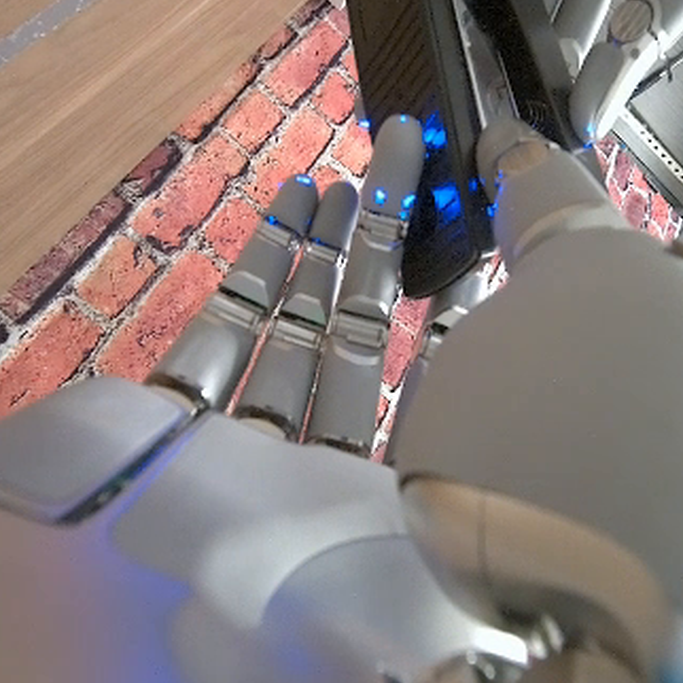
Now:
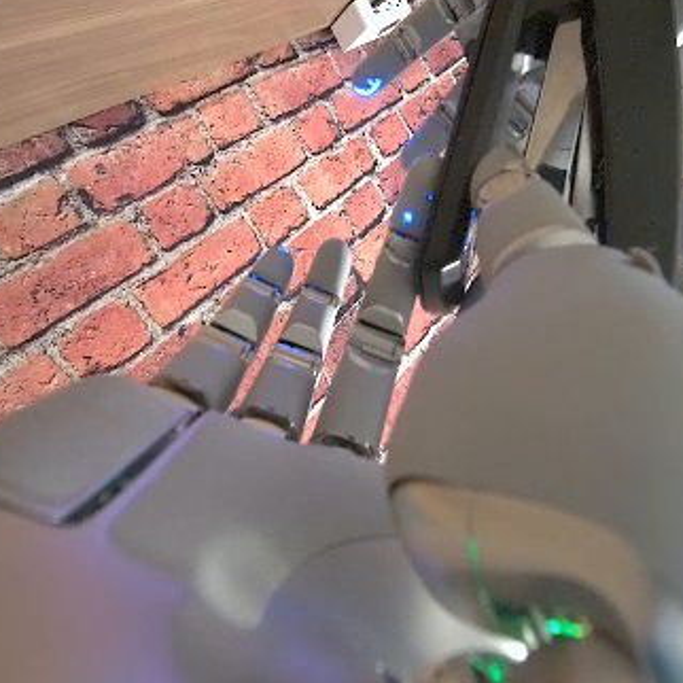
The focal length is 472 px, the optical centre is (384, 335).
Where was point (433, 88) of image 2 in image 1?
hidden
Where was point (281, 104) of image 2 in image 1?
[295, 88]
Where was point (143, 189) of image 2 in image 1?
[198, 217]
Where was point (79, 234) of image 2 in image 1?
[158, 276]
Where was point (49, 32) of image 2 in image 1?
[76, 102]
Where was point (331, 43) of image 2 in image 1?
[325, 6]
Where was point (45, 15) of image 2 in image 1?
[67, 88]
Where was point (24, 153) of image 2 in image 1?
[93, 222]
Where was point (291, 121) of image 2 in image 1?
[310, 101]
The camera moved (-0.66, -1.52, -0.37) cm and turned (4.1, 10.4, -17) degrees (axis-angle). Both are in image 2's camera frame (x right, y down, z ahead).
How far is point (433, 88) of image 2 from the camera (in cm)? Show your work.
Same point in image 1: hidden, so can't triangulate
Depth by eye ~ 96.6 cm
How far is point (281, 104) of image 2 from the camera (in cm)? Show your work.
Same point in image 1: (295, 88)
Lens distortion: small, but non-square pixels can throw off triangulation
Depth by eye ~ 72.6 cm
